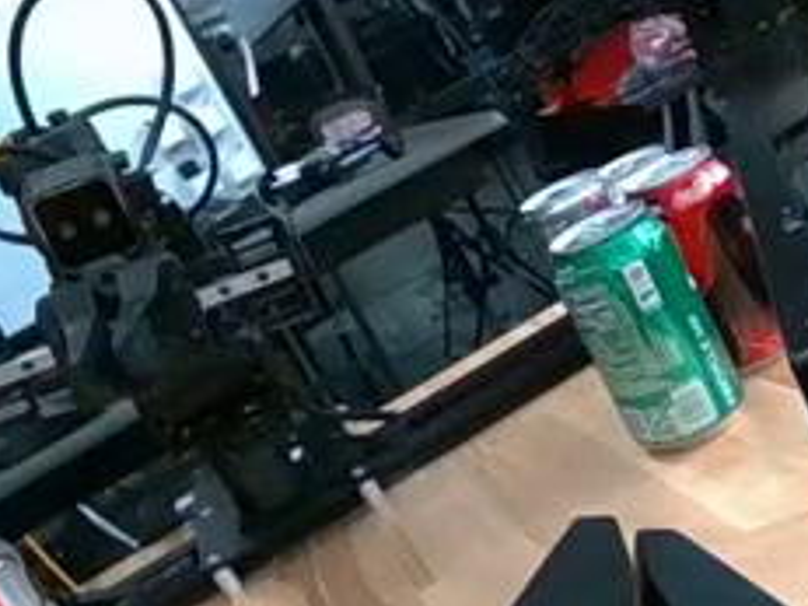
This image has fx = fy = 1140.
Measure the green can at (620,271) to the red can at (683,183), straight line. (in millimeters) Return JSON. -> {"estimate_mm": 80}
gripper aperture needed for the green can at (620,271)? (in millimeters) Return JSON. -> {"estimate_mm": 63}
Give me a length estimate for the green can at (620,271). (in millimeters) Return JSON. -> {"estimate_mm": 129}
